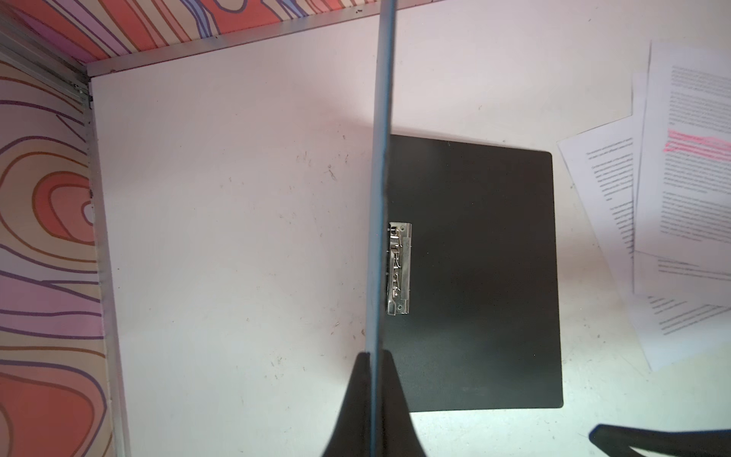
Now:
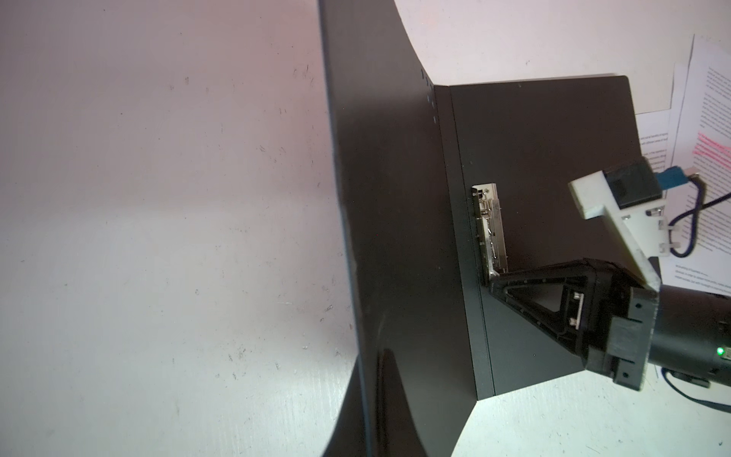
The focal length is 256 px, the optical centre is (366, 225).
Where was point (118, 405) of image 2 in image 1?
[207, 397]
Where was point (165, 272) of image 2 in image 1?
[228, 308]
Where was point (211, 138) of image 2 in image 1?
[248, 214]
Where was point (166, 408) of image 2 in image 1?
[235, 400]
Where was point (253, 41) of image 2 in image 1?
[268, 143]
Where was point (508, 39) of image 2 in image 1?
[460, 93]
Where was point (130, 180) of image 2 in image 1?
[203, 250]
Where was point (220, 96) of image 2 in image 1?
[251, 185]
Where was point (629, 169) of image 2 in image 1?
moved
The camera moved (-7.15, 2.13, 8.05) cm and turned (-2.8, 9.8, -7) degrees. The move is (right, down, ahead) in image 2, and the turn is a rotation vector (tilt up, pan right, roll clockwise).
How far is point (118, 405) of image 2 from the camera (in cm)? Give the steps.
In image 1: (207, 397)
Lens distortion: small, but non-square pixels can throw off triangulation
Depth ≈ 20.4 cm
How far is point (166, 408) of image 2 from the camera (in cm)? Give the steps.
In image 1: (235, 400)
Lens distortion: small, but non-square pixels can throw off triangulation
Depth ≈ 21.0 cm
